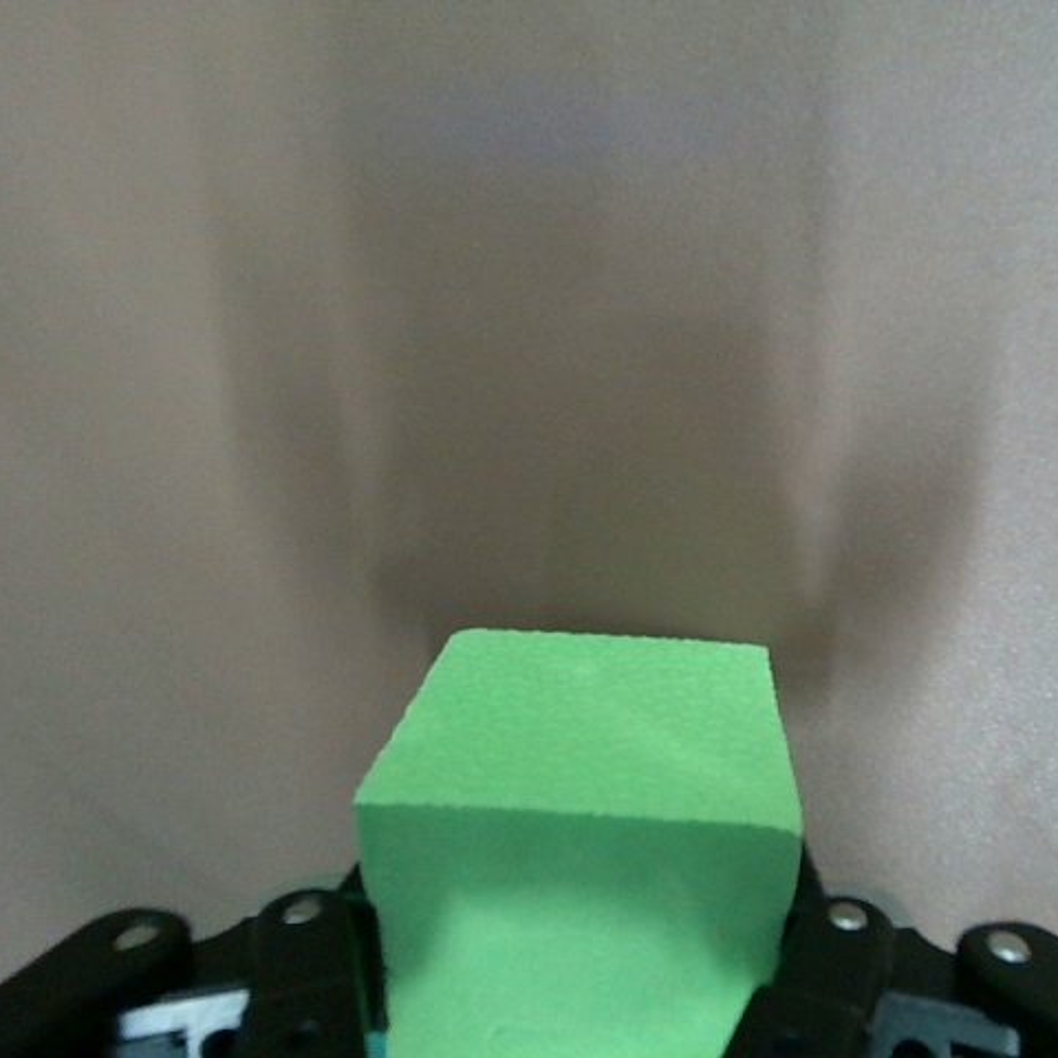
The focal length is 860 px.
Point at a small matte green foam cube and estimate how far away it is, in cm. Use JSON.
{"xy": [580, 821], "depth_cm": 11.1}
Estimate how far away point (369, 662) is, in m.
0.19
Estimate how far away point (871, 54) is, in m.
0.13
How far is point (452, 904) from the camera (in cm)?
11.6
